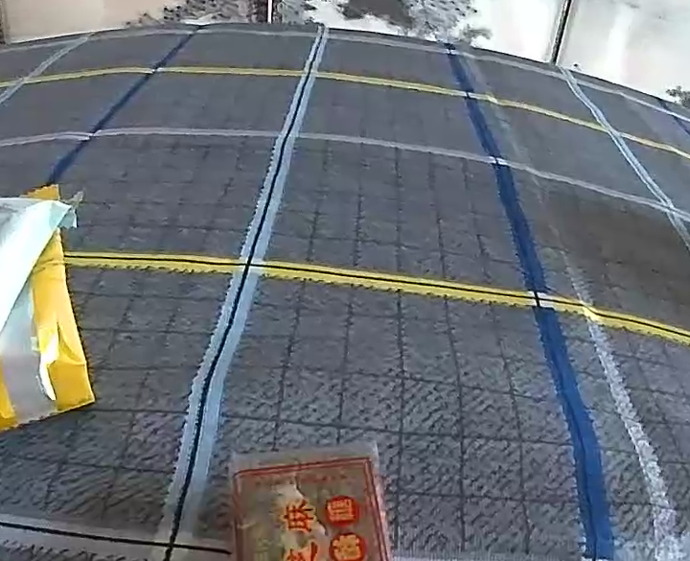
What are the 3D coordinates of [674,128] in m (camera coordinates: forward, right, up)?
(0.433, 0.273, 0.145)

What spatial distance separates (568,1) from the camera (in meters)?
0.904

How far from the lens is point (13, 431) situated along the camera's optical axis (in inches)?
5.58

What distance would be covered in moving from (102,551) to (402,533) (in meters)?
0.073

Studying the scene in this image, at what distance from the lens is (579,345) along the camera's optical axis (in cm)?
19.3

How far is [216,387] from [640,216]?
23.7 cm

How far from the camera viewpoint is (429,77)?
1.313 ft

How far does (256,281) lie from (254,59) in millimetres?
256

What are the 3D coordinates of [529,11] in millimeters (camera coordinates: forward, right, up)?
(917, 316, 484)

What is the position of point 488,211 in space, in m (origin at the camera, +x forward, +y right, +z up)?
(0.256, 0.063, 0.032)

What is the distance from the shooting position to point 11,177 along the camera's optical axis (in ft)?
0.833

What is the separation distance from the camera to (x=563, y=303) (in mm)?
210

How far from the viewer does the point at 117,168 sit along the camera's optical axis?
0.851 feet

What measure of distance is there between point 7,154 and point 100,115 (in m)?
0.060

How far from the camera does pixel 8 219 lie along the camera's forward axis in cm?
15.6

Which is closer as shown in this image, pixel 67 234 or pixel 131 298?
pixel 131 298

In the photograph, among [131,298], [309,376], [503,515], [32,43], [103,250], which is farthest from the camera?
[32,43]

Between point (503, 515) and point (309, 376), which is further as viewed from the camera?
point (309, 376)

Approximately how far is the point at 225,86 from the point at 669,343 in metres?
0.283

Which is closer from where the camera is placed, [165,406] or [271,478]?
[271,478]

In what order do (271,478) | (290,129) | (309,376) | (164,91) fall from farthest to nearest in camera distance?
(164,91) → (290,129) → (309,376) → (271,478)

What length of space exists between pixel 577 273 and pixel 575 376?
62mm

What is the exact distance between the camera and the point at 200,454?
0.143m
